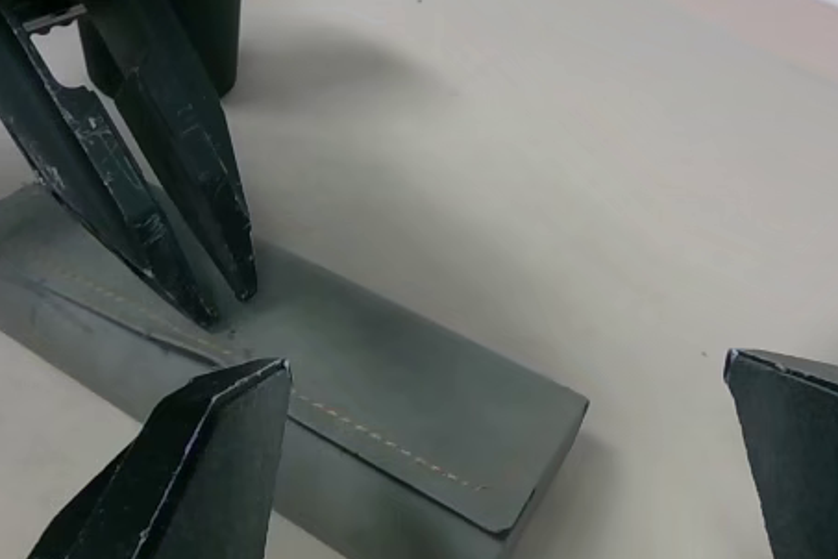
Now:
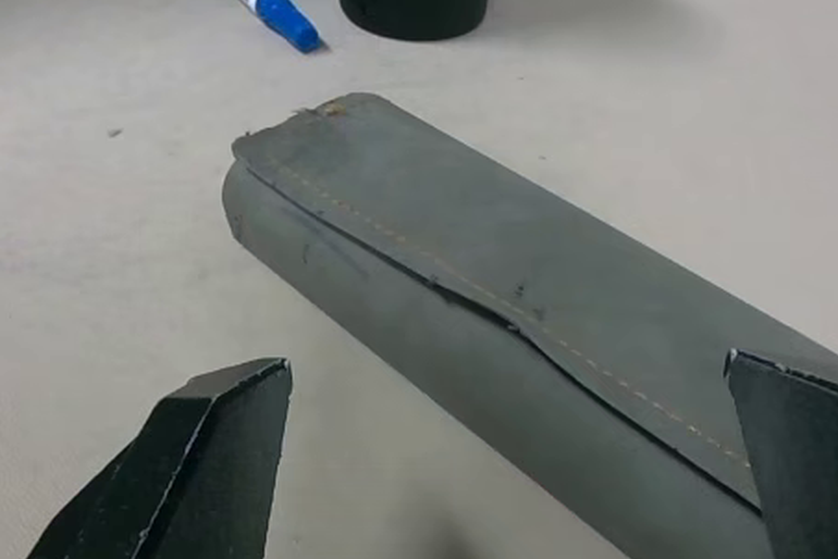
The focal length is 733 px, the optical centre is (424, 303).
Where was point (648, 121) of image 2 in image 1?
[381, 176]
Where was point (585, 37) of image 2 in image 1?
[327, 102]
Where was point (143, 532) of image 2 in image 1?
on the gripper
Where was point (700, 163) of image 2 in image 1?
[425, 211]
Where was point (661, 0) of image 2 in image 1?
[397, 68]
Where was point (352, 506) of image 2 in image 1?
hidden
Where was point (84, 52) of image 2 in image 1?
out of view
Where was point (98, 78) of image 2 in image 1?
out of view
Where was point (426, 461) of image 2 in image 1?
hidden
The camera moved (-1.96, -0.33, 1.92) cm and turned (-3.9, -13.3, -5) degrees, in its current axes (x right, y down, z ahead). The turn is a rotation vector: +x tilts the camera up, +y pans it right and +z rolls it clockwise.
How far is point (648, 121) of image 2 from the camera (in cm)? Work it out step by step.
In image 1: (381, 176)
Lens distortion: small
Corrected for the turn = (381, 176) rotated by (3.9, 13.3, 5) degrees = (567, 126)
Shift in x = 567 - 648 = -81 px
Pixels from centre = 567 - 424 = 143 px
Depth = (focal length * move right - pixels from centre * move ahead) / shift = (733 * (-1.96) - 143 * 1.92) / (-81) = (-1436.68 - 274.56) / (-81) = -1711.24 / (-81) = 21.1 cm
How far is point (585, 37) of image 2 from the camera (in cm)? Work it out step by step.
In image 1: (327, 102)
Lens distortion: small
Corrected for the turn = (327, 102) rotated by (3.9, 13.3, 5) degrees = (518, 47)
Shift in x = 518 - 585 = -67 px
Pixels from centre = 518 - 424 = 94 px
Depth = (focal length * move right - pixels from centre * move ahead) / shift = (733 * (-1.96) - 94 * 1.92) / (-67) = (-1436.68 - 180.48) / (-67) = -1617.16 / (-67) = 24.1 cm
